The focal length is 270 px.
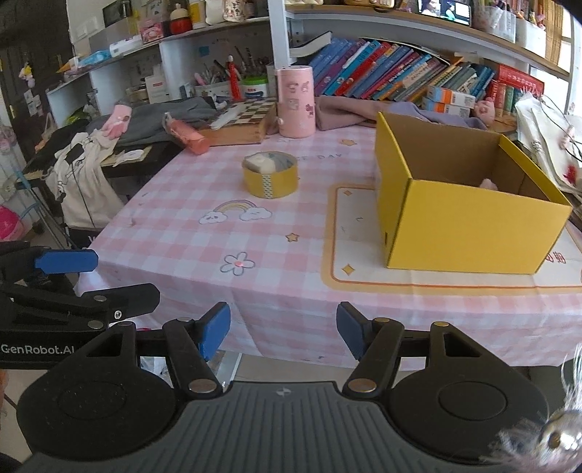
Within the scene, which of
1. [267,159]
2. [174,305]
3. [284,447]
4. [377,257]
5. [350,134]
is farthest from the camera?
[350,134]

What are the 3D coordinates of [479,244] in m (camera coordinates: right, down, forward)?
(0.216, 0.002, 0.238)

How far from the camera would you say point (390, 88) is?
26.03 inches

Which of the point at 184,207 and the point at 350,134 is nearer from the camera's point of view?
the point at 184,207

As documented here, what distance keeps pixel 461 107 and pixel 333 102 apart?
0.382 metres

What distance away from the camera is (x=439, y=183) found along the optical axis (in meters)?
0.205

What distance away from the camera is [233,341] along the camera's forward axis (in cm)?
39.2

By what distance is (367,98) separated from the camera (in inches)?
27.79

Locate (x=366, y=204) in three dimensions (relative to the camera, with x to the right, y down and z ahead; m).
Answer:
(0.124, -0.055, 0.381)

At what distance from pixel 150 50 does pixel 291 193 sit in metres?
1.067

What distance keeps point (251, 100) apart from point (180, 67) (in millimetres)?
358

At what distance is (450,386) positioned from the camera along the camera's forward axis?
5.0 centimetres

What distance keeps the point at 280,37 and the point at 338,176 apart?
0.446 metres

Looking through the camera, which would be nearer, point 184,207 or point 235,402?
point 235,402

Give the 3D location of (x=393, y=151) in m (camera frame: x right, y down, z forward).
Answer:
(0.124, -0.100, 0.272)

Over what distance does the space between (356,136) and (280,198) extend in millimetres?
299

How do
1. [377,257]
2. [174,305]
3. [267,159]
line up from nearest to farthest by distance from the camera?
1. [377,257]
2. [174,305]
3. [267,159]

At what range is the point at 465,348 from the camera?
66 millimetres

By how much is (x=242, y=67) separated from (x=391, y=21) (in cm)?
52.2

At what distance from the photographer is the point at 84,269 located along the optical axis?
181mm

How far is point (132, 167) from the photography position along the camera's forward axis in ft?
1.879

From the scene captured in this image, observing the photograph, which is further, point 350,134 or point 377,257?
point 350,134

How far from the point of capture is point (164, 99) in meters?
0.829
